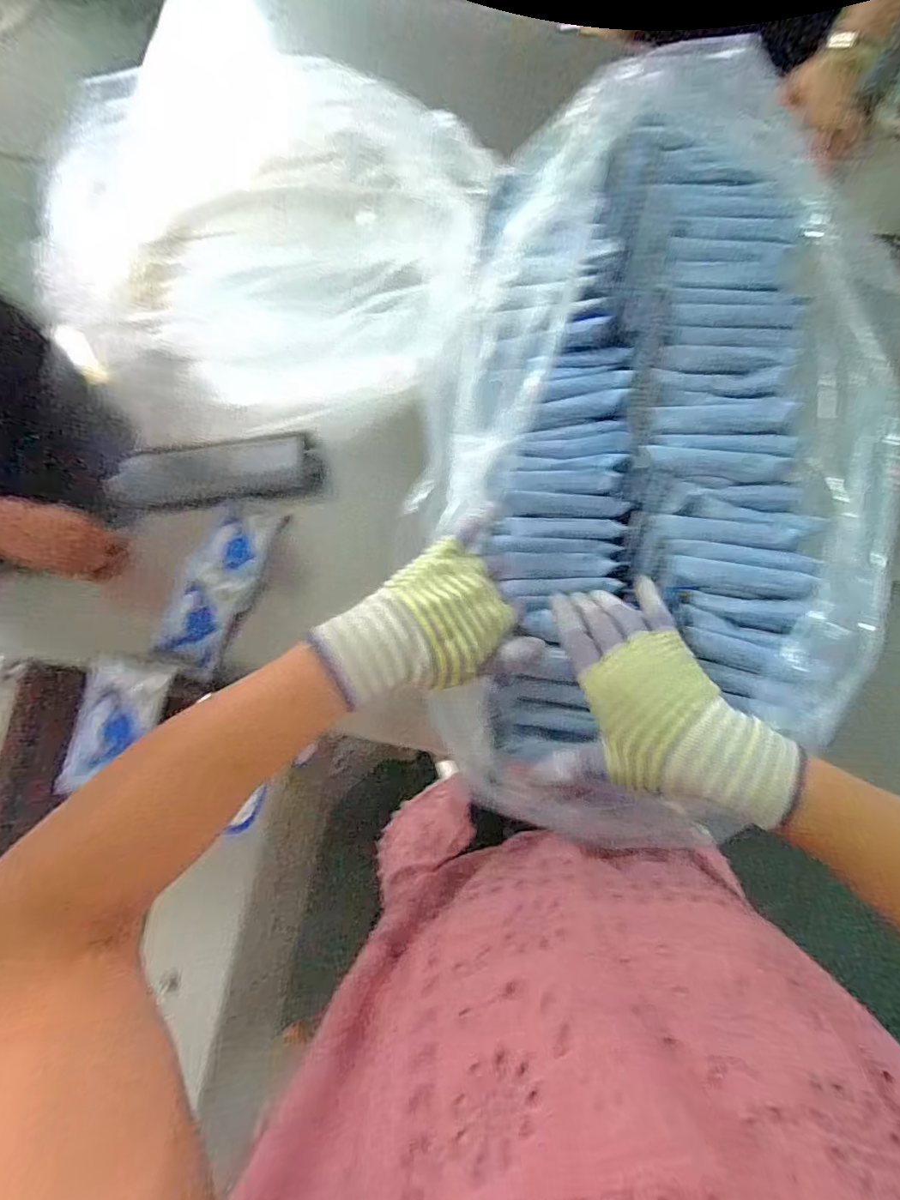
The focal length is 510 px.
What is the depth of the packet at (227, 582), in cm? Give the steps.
Edges: (255, 509), (179, 670)
Physical span ≈ 22.7 cm
Span in the image = sqrt((255 - 179)^2 + (670 - 509)^2) = 178 px
Depth = focal length * physical span / span in the image = 510 * 22.7 / 178 = 65.0 cm
